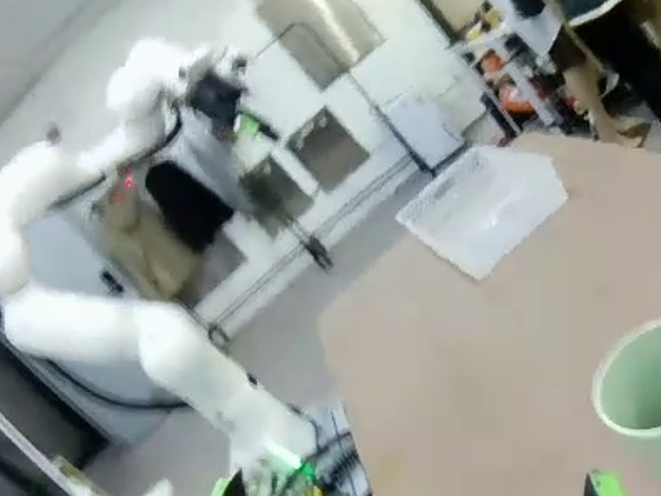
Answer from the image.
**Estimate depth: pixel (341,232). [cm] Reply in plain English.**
Along the camera's viewing axis, pixel (341,232) is 433.9 cm out.

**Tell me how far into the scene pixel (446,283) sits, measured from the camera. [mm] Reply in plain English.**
From where the picture was taken, pixel (446,283) is about 938 mm away.

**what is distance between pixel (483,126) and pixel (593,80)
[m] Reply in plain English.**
As the crow flies, pixel (483,126) to pixel (593,80) is 1.842 m.

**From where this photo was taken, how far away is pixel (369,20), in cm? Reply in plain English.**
The range from the camera to pixel (369,20) is 400.0 cm.

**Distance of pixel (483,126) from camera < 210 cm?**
no

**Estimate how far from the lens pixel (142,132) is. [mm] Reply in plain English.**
The z-distance from the camera to pixel (142,132) is 1115 mm.

